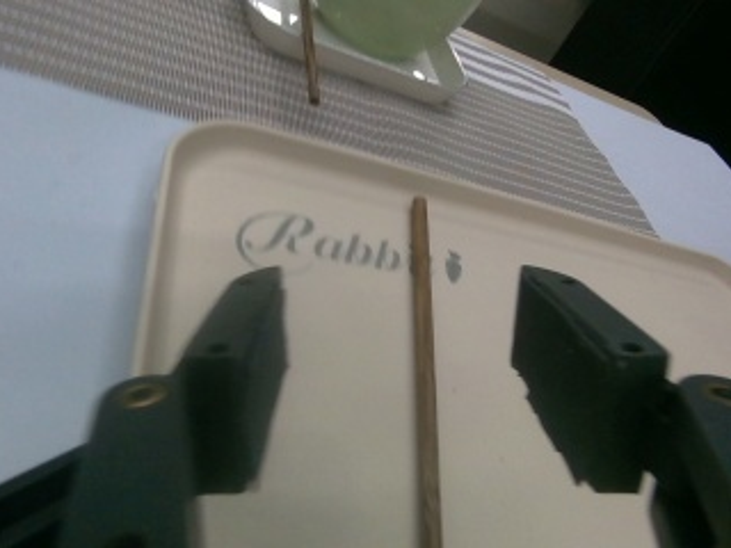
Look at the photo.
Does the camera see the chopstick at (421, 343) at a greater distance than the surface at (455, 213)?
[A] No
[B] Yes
A
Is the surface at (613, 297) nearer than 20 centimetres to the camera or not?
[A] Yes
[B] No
B
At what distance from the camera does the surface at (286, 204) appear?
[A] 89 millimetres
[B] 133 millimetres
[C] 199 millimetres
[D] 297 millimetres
C
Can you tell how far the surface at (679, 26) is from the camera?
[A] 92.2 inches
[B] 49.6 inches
B
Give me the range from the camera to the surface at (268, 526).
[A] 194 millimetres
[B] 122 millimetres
B
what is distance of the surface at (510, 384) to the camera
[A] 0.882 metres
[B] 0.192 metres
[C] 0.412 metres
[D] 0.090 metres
B
